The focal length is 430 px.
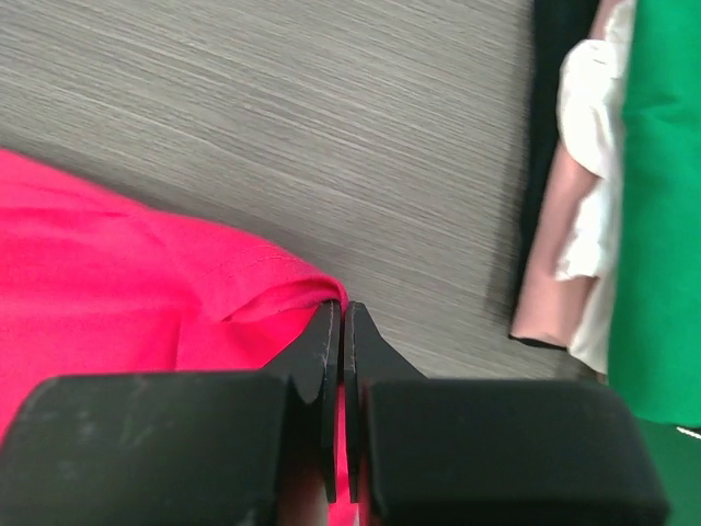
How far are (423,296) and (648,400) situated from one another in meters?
0.13

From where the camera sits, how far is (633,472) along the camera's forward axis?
3.1 centimetres

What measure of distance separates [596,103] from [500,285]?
0.12 m

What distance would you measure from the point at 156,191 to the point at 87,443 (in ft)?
0.83

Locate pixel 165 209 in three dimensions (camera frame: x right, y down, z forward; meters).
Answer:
(-0.112, -0.032, 0.258)

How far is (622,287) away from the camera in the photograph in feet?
0.63

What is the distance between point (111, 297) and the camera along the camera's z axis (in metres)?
0.23

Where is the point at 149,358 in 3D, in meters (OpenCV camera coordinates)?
(-0.109, 0.052, 0.229)

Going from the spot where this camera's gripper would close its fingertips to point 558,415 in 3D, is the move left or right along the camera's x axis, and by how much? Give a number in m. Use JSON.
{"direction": "right", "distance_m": 0.019}

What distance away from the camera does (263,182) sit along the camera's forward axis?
0.27 meters

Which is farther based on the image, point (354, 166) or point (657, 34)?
point (354, 166)

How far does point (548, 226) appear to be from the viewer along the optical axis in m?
0.23

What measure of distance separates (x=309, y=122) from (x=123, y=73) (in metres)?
0.12

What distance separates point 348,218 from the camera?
10.57 inches

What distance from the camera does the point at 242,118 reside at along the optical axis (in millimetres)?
267

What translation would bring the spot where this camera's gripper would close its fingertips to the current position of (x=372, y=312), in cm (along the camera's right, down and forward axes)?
(1.6, 1.3, 11.6)

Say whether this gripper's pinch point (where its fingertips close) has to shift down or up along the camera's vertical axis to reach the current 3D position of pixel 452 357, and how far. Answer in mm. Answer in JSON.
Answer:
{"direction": "down", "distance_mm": 42}

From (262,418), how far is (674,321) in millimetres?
197

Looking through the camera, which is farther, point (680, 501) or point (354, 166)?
point (354, 166)

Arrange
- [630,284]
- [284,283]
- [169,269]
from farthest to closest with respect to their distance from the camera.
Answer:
[169,269] → [630,284] → [284,283]

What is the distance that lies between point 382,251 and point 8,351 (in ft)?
0.71

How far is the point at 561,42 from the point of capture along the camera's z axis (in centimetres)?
25.8

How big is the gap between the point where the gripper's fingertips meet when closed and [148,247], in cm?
12.7

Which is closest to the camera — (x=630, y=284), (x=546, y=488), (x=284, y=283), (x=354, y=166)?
(x=546, y=488)

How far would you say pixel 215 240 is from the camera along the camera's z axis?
0.20m

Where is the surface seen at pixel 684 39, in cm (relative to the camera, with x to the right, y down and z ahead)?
(14.8, -9.9, 18.9)

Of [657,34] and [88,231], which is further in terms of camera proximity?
[88,231]
